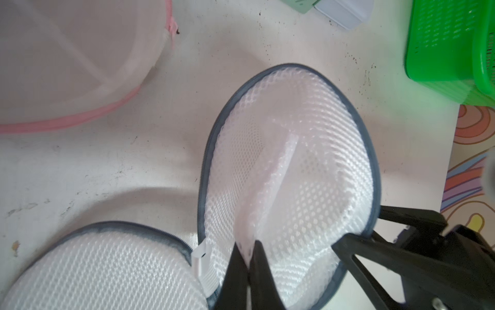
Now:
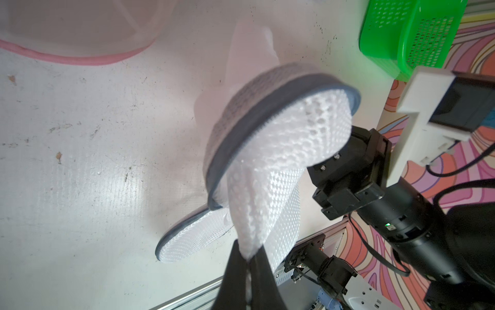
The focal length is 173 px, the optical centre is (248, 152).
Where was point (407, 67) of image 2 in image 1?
[490, 83]
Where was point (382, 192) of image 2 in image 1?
moved
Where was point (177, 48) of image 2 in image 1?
[176, 99]
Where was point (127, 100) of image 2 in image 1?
[111, 166]
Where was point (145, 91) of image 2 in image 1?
[135, 153]
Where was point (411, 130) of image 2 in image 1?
moved
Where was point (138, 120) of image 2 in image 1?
[124, 189]
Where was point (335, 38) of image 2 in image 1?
[373, 66]
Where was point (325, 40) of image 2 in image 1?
[361, 70]
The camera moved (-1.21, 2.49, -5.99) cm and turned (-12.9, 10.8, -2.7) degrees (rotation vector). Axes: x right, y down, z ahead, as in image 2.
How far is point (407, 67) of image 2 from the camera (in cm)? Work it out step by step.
Same point in image 1: (490, 83)
Lens distortion: small
With the camera's turn undone = (490, 83) rotated by (12.9, -10.8, 2.7) degrees = (433, 64)
Disparity in x = 433 - 407 = 26 px
Pixels from centre = 433 - 248 = 185 px
Depth = (focal length · move right - pixels from centre · move ahead) / disparity = (173 · (-1.21) - 185 · (-5.99)) / 26 = (-209.33 - (-1108.15)) / 26 = 898.82 / 26 = 34.6 cm
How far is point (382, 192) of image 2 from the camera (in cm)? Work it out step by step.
Same point in image 1: it moved, so can't triangulate
Estimated depth ≈ 15.8 cm
